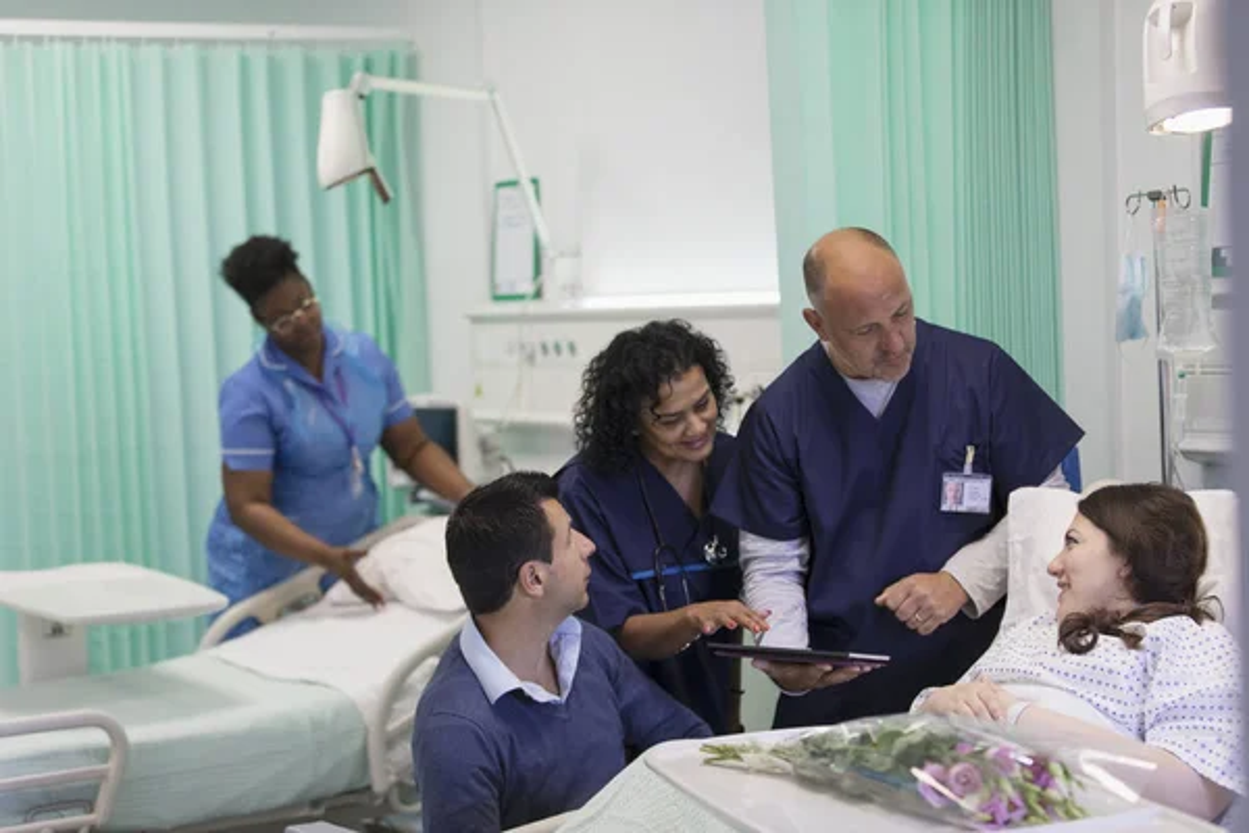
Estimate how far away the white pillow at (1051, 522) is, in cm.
229.3
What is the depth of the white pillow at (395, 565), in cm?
364.5
